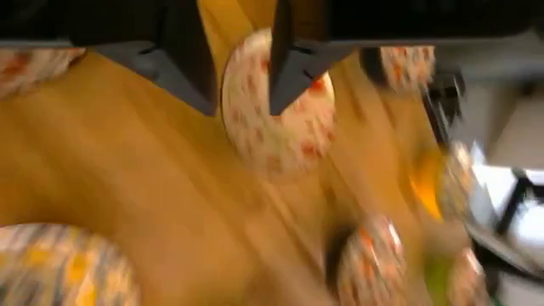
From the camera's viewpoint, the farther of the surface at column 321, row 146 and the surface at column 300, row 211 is the surface at column 300, row 211.
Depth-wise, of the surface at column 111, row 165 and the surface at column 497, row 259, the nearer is the surface at column 111, row 165.
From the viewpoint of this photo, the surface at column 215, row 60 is 0.253 m away.
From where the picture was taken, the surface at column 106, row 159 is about 0.208 m away.
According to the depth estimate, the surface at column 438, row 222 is 0.491 m from the camera.
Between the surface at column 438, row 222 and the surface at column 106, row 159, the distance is 0.529 m.
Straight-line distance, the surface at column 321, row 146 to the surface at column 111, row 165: 0.177 m.
